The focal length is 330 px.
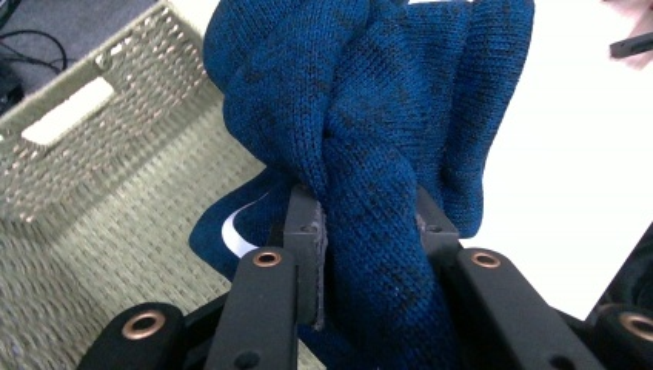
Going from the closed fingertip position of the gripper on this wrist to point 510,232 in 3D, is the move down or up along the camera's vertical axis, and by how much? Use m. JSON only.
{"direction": "down", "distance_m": 0.043}

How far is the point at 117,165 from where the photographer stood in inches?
14.44

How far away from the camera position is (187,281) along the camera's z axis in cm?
33.3

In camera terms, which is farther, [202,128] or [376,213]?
[202,128]

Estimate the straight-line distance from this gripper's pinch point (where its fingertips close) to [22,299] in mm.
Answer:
313

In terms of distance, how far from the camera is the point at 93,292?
0.33 m

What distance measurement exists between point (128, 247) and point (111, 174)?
84mm

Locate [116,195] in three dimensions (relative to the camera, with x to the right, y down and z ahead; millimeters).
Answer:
(-226, 12, 358)

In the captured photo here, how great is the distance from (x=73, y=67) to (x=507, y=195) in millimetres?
427

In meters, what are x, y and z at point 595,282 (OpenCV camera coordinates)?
(0.270, 0.099, 0.331)

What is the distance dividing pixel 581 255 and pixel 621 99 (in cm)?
19.3

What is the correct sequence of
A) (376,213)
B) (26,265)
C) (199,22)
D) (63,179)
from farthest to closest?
(199,22) → (63,179) → (26,265) → (376,213)

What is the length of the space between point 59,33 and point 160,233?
140.7 centimetres

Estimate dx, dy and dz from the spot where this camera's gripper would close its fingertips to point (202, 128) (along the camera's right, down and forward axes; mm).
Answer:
(-149, -70, 264)

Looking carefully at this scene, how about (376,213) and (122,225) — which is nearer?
(376,213)

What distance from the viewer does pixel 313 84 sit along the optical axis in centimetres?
8.4

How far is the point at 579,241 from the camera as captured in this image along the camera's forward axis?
1.118 feet

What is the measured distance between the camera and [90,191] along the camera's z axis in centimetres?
36.0

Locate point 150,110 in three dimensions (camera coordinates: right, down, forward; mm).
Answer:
(-190, -81, 361)

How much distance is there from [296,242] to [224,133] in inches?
12.76

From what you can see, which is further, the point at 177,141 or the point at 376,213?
the point at 177,141

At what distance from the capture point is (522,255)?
33.8 cm

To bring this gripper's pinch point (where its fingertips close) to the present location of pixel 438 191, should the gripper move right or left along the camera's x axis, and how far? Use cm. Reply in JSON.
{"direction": "right", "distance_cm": 3.4}

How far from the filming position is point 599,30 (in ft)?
1.33

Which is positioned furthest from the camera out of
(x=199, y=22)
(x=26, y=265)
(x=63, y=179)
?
(x=199, y=22)

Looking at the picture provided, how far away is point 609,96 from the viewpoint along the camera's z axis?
15.07 inches

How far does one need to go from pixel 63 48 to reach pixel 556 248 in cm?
163.9
